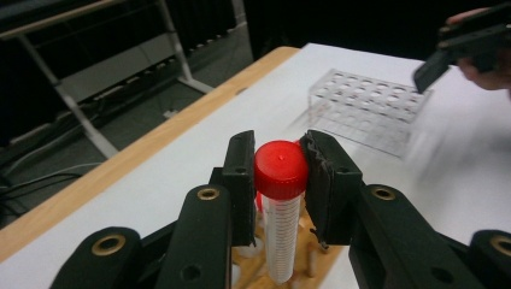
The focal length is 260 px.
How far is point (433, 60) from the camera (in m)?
0.255
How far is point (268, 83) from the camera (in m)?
0.581
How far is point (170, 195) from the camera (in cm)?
38.5
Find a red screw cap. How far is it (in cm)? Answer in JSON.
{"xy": [281, 170], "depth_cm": 9.3}
